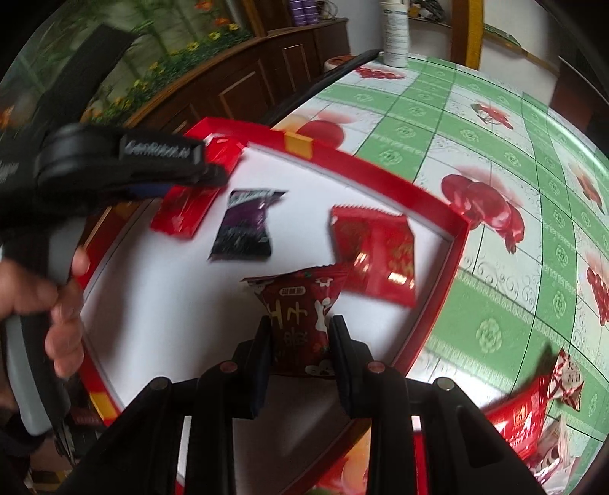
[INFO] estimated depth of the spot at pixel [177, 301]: 0.150m
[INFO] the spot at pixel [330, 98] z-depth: 0.236m
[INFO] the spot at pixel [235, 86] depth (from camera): 0.761m
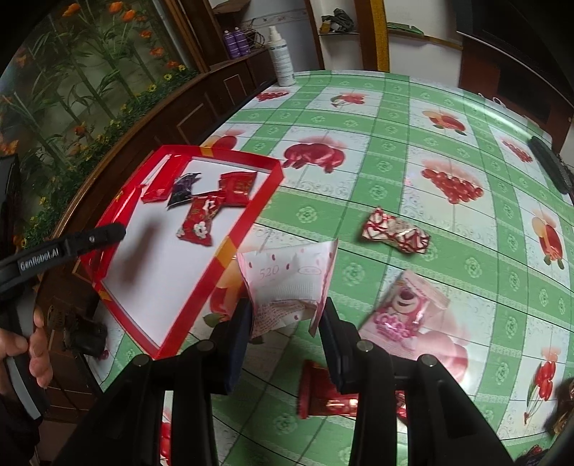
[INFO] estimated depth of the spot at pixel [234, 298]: 0.210m
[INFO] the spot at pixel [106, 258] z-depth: 0.150m
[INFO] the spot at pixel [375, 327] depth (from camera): 0.155m
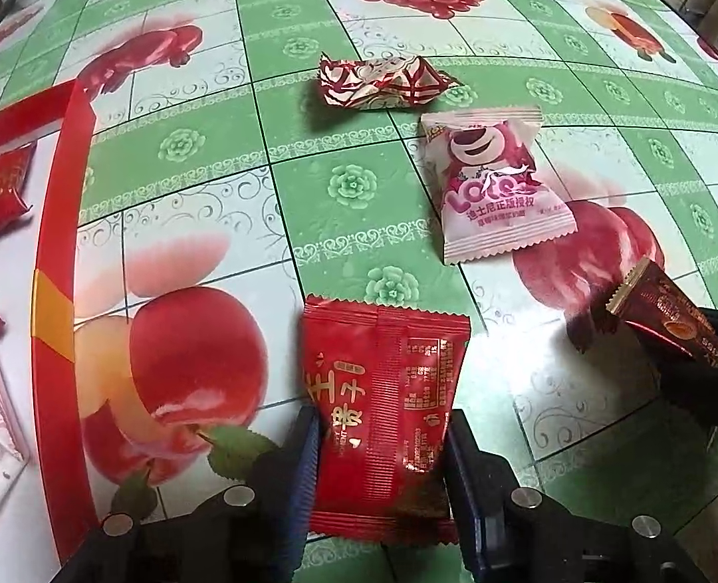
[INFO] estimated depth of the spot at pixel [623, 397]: 0.132m
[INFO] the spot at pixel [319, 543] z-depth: 0.110m
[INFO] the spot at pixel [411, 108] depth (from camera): 0.180m
